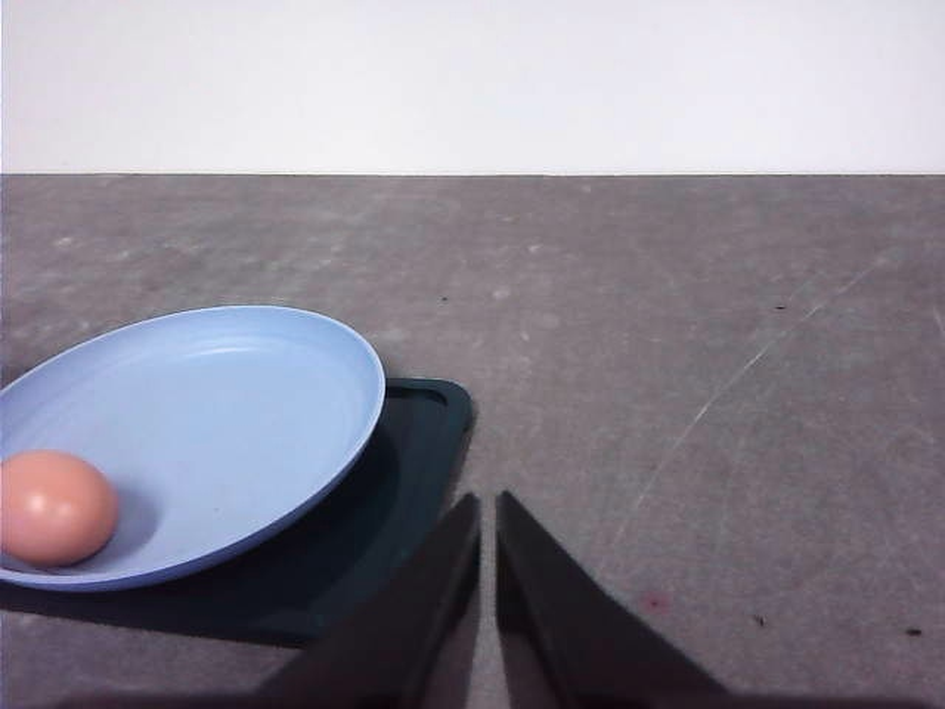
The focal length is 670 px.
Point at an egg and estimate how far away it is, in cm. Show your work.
Location: (55, 507)
Edge pixels: (59, 452), (59, 566)
Span in the image = 566 − 452 = 114 px
True span ≈ 4.6 cm
Distance from the camera = focal length × true span / span in the image = 670 × 4.6 / 114 = 27.0 cm
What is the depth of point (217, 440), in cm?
33.6
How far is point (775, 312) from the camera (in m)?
0.44
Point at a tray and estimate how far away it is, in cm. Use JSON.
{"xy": [400, 504], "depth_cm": 29.7}
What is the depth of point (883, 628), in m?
0.24
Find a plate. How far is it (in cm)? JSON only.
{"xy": [238, 406], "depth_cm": 35.6}
